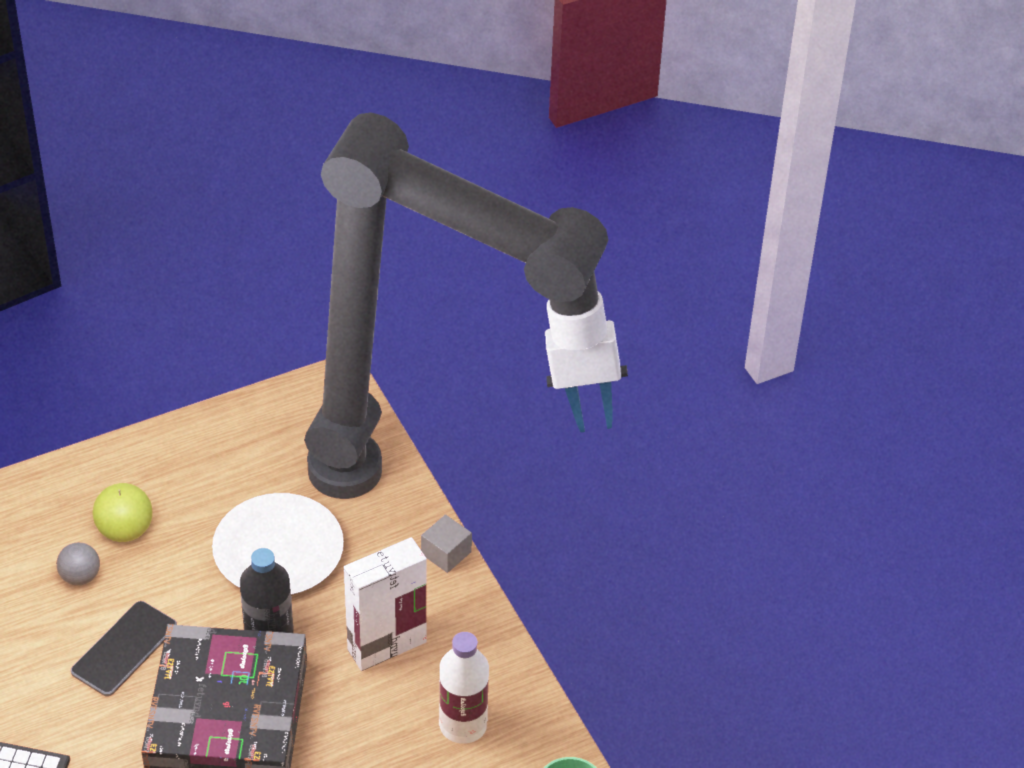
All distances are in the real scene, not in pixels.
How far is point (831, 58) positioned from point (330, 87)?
1.430 meters

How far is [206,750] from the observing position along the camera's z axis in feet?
9.541

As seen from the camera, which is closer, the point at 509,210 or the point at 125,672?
the point at 509,210

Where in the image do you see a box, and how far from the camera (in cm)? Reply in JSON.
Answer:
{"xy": [225, 699], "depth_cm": 295.9}

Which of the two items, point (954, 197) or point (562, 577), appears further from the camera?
point (954, 197)

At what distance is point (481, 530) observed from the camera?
13.925 ft

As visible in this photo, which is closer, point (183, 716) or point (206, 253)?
point (183, 716)

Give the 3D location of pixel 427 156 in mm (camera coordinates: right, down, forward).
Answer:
(-173, -466, 4897)

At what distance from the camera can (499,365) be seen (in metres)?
4.512

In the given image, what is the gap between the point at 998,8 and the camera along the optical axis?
15.382 ft

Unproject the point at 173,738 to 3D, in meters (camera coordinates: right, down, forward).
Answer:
(-0.414, 0.433, 2.918)

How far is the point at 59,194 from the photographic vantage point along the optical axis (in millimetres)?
4793

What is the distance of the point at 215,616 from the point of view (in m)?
3.119

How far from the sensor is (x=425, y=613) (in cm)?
305.2

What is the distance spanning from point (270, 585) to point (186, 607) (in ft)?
0.611

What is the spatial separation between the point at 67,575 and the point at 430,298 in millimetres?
1625

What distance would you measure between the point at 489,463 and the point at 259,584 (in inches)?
54.69

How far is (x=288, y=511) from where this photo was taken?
3.227 meters
